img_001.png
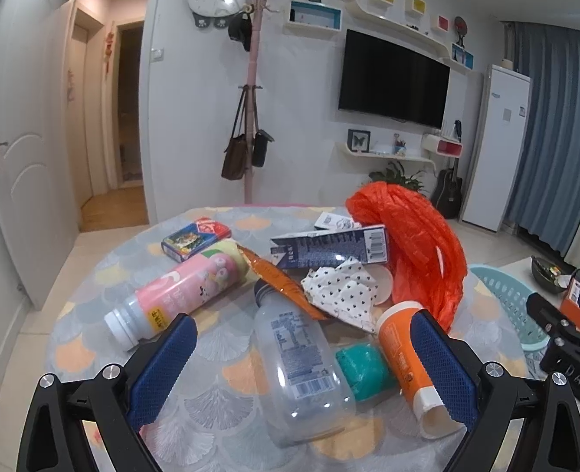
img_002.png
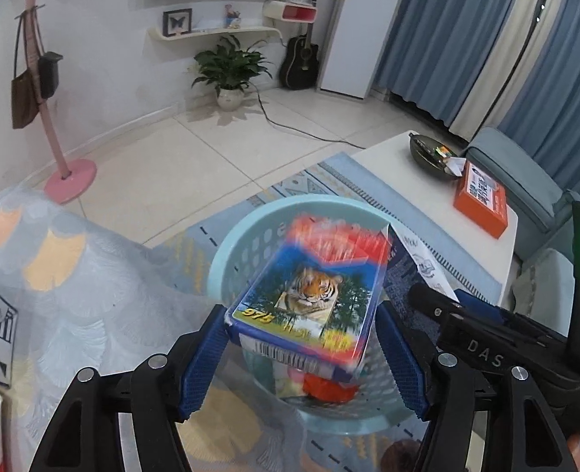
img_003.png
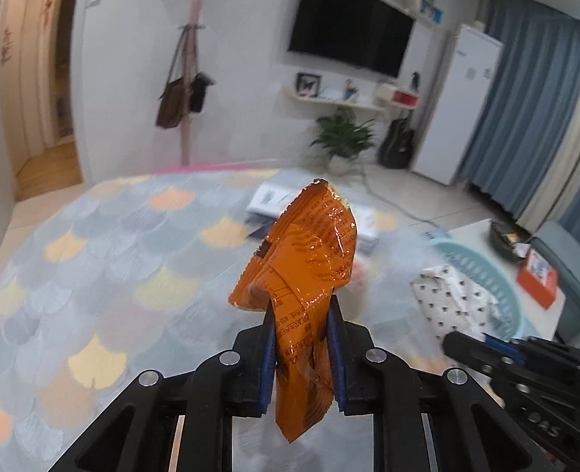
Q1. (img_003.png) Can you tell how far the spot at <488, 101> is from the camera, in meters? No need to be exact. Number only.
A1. 1.9

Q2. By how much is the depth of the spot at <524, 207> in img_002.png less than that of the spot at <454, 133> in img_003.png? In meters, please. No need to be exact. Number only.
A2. 1.0

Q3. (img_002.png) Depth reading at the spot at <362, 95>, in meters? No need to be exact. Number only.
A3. 2.2

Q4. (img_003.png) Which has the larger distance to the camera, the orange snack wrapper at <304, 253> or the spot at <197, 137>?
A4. spot at <197, 137>

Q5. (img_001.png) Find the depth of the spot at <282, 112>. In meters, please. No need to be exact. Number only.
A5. 1.6

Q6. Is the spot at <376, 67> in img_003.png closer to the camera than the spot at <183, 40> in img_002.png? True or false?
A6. false

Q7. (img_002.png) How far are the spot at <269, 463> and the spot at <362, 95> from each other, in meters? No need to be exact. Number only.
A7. 2.6

